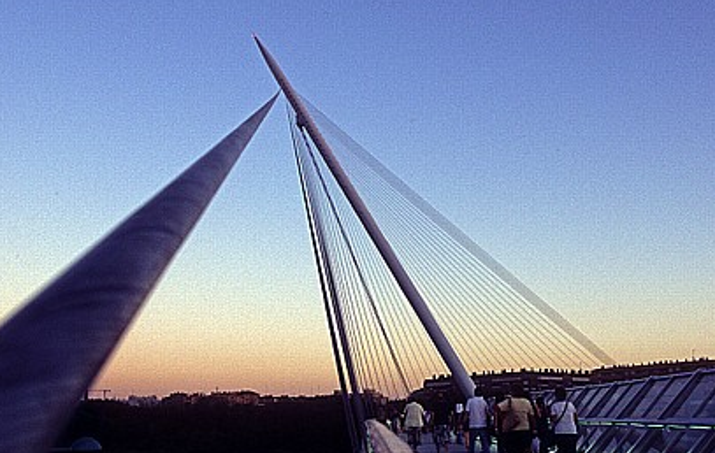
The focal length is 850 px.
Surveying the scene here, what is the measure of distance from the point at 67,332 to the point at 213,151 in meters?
0.84

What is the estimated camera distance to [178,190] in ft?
3.48

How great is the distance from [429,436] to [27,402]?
39181 millimetres

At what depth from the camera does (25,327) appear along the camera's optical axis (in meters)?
0.62

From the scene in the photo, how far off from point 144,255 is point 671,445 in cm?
1357

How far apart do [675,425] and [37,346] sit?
12.3 m

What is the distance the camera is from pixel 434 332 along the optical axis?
49.1ft

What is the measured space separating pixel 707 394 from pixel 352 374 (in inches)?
343

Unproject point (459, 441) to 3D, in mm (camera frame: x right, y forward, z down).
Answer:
(3466, 30270, 7399)

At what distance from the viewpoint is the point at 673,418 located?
41.8 ft

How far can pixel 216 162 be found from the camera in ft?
4.37

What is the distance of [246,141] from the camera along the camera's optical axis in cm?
174

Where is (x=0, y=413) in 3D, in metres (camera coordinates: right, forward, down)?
(-0.22, 0.52, 0.12)

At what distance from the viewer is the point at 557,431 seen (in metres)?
13.5

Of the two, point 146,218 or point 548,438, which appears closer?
point 146,218

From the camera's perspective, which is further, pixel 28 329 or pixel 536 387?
pixel 536 387

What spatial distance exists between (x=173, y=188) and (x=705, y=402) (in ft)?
40.3

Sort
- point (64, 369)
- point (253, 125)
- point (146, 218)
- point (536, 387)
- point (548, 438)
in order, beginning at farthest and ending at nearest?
point (536, 387) → point (548, 438) → point (253, 125) → point (146, 218) → point (64, 369)

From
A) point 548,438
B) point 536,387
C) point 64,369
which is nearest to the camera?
point 64,369

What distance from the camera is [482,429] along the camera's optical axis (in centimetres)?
1547

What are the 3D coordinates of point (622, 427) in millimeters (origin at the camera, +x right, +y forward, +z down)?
(4846, 16344, 3678)

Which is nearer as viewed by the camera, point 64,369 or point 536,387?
point 64,369

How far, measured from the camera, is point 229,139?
162 cm
